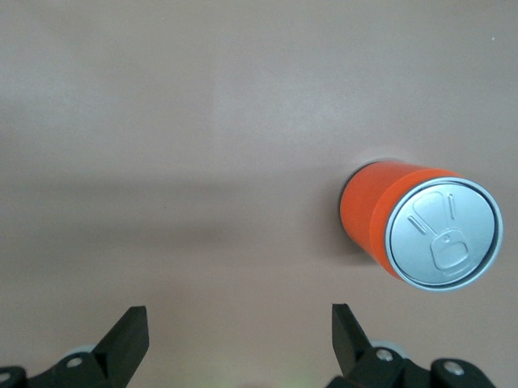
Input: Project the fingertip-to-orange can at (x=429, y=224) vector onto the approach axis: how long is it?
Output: About 260 mm, forward only.
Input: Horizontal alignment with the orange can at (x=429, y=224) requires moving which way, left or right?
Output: Should be right.
